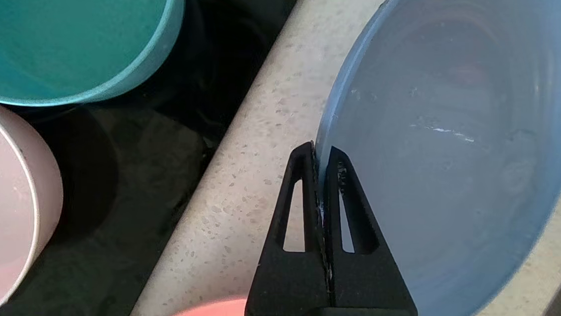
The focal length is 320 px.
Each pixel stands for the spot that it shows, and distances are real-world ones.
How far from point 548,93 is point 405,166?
99 millimetres

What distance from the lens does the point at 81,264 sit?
198 millimetres

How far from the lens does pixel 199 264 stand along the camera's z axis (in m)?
0.20

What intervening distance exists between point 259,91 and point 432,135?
10.6cm

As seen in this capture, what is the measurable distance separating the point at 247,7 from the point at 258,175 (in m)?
0.10

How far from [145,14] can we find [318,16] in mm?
103

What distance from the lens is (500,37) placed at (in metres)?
0.17

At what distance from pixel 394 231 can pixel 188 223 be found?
126 millimetres

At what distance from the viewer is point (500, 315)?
0.787ft

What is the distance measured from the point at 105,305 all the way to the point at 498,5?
28.4 cm

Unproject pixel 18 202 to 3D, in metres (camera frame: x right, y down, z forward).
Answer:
(-0.148, 0.025, 0.181)

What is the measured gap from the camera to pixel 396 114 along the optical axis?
0.17 meters

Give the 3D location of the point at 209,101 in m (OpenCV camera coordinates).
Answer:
(-0.044, -0.035, 0.201)

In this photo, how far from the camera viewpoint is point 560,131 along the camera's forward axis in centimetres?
19.5

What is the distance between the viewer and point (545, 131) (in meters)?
0.20

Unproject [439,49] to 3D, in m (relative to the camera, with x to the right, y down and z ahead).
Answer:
(0.081, -0.056, 0.166)

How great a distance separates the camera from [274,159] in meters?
0.21

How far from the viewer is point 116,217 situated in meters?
0.20
